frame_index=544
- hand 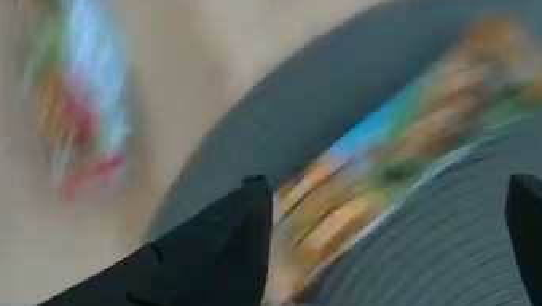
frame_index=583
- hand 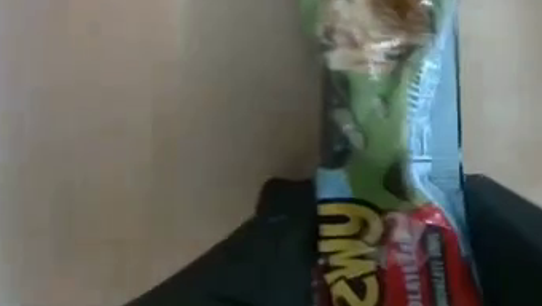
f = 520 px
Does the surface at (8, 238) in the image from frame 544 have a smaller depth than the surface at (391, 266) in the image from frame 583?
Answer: no
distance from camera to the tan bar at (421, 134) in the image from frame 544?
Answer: around 194 millimetres
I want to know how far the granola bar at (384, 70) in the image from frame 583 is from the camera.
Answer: around 79 millimetres
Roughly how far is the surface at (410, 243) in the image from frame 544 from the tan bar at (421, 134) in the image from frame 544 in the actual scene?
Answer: around 43 millimetres
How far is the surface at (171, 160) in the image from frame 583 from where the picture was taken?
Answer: around 102 millimetres
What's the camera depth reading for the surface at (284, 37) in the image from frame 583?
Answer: around 100 millimetres
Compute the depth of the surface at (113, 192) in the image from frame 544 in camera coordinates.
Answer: around 237 millimetres
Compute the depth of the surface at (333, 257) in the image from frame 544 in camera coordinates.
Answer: around 201 millimetres
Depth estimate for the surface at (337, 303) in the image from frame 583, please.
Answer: around 83 millimetres
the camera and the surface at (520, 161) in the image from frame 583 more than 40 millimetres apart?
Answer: yes
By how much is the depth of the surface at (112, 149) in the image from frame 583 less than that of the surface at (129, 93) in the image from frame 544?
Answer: 133 millimetres
